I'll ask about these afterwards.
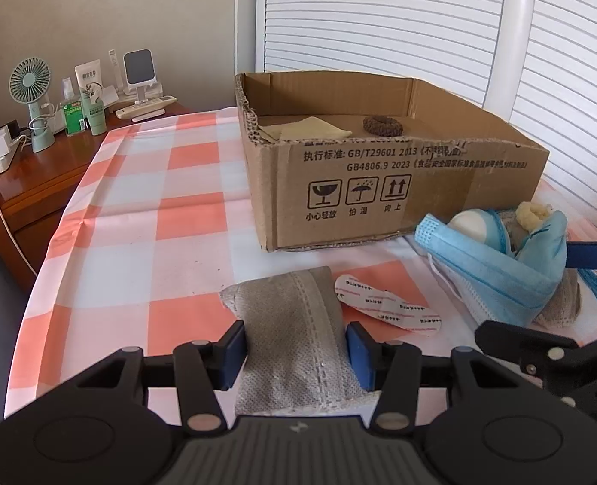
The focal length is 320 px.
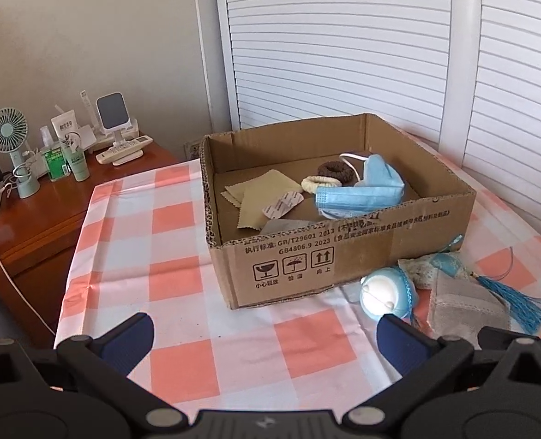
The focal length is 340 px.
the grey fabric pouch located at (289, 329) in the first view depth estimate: 14.2 centimetres.
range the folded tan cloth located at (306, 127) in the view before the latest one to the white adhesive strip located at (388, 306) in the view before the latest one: 22.7 centimetres.
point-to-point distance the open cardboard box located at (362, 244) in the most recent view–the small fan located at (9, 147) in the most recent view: 74.6 centimetres.
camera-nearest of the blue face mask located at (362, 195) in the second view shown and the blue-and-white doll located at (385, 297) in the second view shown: The blue-and-white doll.
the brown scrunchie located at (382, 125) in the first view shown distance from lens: 33.9 centimetres.
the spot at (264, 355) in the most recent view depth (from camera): 26.2 centimetres.
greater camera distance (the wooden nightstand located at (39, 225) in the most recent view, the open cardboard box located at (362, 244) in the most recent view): The wooden nightstand.
